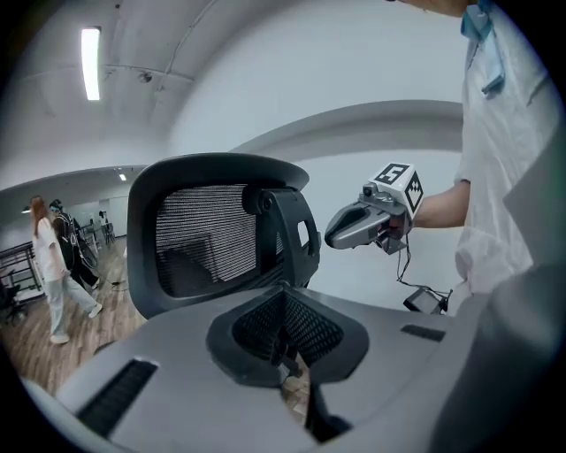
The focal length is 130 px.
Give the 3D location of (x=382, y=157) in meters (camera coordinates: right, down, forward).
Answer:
(0.462, -0.316, 0.502)

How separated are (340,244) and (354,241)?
22 mm

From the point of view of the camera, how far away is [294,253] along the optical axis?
0.13m

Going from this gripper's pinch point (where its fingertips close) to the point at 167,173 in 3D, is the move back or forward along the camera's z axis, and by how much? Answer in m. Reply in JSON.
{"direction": "back", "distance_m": 0.026}

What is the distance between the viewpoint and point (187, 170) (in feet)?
0.30

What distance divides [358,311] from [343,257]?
2.166ft

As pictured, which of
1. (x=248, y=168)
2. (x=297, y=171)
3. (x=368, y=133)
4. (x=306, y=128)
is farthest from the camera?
(x=306, y=128)

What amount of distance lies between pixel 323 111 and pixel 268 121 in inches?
13.26

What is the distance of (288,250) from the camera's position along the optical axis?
12.8cm

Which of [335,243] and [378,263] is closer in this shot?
[335,243]

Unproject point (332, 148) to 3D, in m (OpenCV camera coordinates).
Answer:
(0.256, -0.401, 0.614)

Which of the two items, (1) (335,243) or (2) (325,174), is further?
(2) (325,174)

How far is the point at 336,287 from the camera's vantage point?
696mm

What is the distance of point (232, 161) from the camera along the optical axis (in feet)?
0.36

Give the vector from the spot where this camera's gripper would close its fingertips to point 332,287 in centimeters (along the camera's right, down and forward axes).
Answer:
(27.2, 30.9, 59.5)

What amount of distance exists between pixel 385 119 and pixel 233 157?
763 millimetres

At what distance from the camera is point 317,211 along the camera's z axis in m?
0.71

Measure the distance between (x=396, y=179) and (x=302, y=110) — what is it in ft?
2.13

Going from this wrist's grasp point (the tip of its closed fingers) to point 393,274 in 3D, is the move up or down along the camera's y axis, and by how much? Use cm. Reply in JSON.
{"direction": "down", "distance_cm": 19.7}

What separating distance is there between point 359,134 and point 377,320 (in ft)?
2.53

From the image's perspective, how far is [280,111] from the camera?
2.047ft

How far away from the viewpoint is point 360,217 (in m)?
0.22

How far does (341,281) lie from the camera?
26.76 inches

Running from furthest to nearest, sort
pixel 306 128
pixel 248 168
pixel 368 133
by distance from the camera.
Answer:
pixel 306 128
pixel 368 133
pixel 248 168

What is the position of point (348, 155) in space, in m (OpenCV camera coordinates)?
(0.325, -0.350, 0.582)

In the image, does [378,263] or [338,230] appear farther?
[378,263]

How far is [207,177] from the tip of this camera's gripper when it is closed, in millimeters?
123
